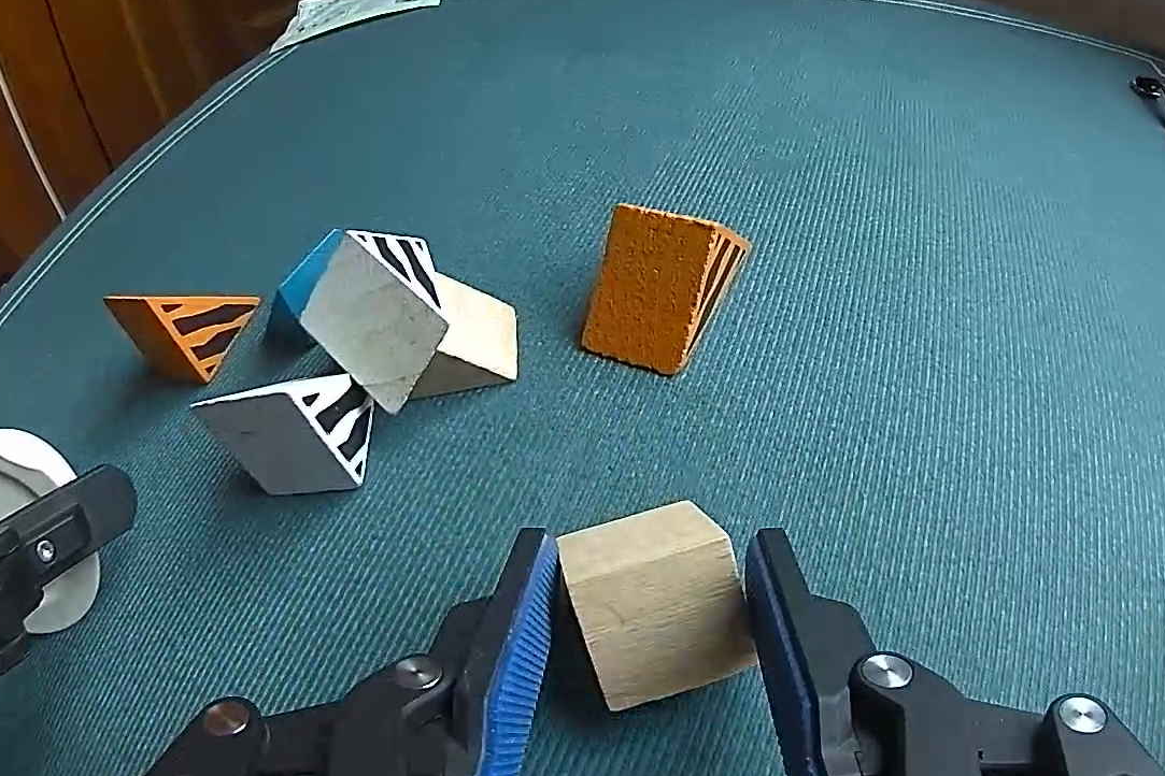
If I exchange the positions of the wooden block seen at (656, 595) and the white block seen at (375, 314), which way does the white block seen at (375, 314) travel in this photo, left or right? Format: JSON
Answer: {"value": "right"}
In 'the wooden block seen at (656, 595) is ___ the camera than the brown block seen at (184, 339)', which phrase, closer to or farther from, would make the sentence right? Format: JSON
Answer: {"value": "closer to"}
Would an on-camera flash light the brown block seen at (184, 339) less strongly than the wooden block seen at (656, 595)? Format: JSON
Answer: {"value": "yes"}
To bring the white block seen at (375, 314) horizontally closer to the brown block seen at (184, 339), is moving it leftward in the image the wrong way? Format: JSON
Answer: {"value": "no"}
